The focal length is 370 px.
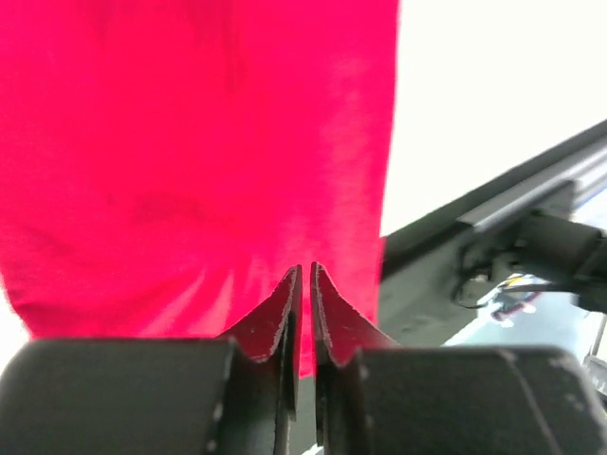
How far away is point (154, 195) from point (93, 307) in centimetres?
5.8

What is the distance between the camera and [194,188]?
177mm

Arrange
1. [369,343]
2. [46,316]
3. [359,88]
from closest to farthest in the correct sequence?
[369,343] < [46,316] < [359,88]

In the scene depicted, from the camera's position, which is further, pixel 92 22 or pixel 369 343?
pixel 92 22

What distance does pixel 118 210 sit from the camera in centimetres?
16.1

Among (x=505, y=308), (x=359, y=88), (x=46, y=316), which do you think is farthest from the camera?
(x=505, y=308)

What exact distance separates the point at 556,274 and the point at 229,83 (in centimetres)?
32.6

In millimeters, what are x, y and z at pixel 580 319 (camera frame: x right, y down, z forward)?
(449, 150, 606)

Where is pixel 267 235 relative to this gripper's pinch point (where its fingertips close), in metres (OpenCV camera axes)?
(-0.021, -0.015, 0.059)

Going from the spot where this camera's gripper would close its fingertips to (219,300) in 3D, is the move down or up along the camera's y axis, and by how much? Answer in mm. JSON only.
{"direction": "down", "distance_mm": 20}

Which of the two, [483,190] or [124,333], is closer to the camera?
[124,333]

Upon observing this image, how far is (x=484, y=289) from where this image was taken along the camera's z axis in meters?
0.363

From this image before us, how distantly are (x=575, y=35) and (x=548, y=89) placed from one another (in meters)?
0.052

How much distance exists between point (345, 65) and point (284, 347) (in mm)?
173

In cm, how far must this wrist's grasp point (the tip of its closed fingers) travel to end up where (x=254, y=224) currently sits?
6.2

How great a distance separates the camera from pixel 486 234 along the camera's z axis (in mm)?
337

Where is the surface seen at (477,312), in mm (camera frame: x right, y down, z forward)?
(175, 87, 383)

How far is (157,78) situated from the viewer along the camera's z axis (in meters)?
0.153

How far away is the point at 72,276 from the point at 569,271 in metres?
0.370

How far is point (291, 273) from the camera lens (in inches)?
5.28

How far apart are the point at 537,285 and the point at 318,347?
37.5 centimetres

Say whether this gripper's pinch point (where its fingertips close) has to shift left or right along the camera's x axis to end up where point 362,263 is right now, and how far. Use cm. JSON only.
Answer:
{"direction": "right", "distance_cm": 3.9}

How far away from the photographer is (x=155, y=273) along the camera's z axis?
179mm

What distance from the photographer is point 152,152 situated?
0.528ft

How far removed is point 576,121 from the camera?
0.386 metres

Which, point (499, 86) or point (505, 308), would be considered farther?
point (505, 308)

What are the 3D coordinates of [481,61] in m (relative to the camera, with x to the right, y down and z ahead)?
(0.127, -0.124, 0.271)
